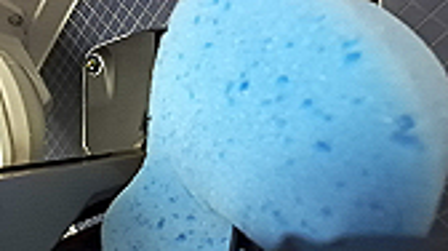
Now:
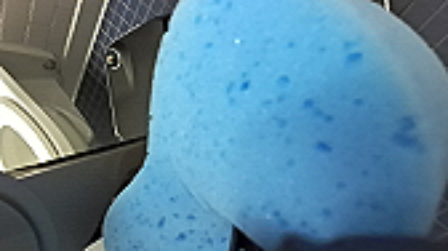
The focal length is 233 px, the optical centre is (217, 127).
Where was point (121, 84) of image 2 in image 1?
[98, 92]
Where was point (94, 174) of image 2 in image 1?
[43, 199]
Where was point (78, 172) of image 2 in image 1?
[20, 194]
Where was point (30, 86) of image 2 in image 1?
out of view
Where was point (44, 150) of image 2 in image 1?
out of view
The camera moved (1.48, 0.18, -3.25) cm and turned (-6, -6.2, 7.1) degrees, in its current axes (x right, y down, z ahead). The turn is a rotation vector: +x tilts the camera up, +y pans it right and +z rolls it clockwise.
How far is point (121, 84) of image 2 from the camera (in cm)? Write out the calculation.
In image 1: (98, 92)
Lens distortion: small
With the camera's turn undone = (98, 92) rotated by (6, 6.2, -7.1) degrees = (122, 82)
Disparity in y = 82 - 84 = -2 px, too small to triangulate
Depth ≈ 63.7 cm
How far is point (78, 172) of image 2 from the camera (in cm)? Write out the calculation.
In image 1: (20, 194)
Lens distortion: small
With the camera's turn undone = (20, 194) rotated by (6, 6.2, -7.1) degrees = (71, 184)
Disparity in y = 184 - 172 = 12 px
Pixels from centre = 184 - 127 = 57 px
Depth = (focal length * move down - pixels from centre * move ahead) / disparity = (233 * 0.18 - 57 * (-3.25)) / 12 = (41.94 - (-185.25)) / 12 = 227.19 / 12 = 18.9 cm
